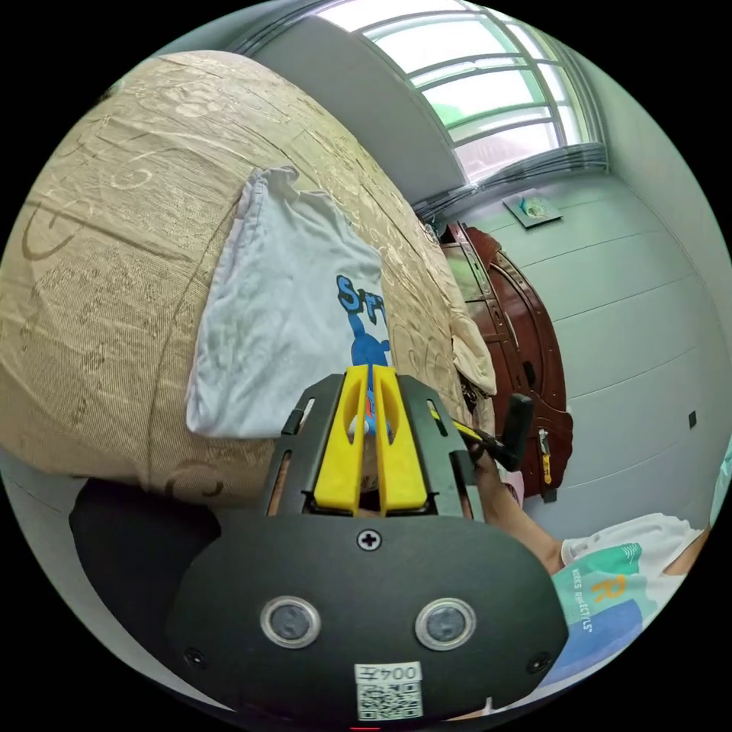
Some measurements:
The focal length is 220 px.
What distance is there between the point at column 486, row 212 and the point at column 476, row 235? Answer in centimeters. 90 centimetres.
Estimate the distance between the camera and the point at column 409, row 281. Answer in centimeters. 129 centimetres.
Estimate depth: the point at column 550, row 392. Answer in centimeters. 210 centimetres.
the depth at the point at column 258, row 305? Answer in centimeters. 35 centimetres.
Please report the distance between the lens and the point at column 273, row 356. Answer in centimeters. 35 centimetres.
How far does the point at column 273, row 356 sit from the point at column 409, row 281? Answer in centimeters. 117 centimetres.
